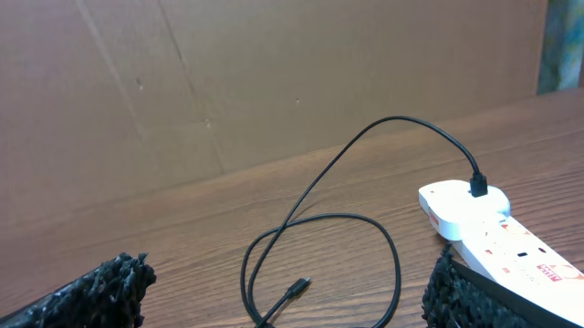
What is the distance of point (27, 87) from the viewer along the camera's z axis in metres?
0.580

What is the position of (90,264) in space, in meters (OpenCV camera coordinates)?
(-0.319, 0.165, 0.472)

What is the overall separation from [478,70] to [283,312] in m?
0.574

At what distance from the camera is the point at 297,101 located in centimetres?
59.6

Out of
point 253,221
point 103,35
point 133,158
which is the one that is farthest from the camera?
point 133,158

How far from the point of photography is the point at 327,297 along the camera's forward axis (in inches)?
11.91

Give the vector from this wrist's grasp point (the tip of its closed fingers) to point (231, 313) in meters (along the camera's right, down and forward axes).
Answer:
(-0.062, 0.128, 0.222)

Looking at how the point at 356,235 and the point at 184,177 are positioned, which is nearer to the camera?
the point at 356,235

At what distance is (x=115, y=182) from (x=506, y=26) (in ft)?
2.820

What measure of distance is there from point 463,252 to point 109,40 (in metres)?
0.653

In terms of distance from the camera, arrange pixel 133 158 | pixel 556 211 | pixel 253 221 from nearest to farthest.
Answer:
pixel 556 211, pixel 253 221, pixel 133 158

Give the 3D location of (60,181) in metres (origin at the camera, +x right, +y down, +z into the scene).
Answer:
(-0.518, 0.044, 0.664)

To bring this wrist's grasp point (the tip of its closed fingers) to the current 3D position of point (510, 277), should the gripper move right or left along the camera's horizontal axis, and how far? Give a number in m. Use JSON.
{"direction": "right", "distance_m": 0.184}

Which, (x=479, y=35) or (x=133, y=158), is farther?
(x=133, y=158)

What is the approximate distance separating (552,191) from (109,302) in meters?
0.454

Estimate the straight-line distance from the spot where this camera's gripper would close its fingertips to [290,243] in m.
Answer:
0.306

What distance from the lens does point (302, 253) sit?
1.209 feet

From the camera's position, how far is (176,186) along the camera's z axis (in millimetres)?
663

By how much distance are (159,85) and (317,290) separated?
0.486 meters

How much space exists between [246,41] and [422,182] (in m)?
0.393

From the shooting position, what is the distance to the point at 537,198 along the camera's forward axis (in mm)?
346

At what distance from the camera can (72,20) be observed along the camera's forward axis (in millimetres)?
533

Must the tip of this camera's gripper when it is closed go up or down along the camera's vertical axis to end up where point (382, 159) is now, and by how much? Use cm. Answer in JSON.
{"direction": "up", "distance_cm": 3.9}

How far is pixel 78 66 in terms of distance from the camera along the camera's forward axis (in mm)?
565

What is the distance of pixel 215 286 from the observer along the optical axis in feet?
1.174

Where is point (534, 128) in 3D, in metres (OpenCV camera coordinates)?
(0.406, -0.057, 0.485)

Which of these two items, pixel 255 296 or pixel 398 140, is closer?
pixel 255 296
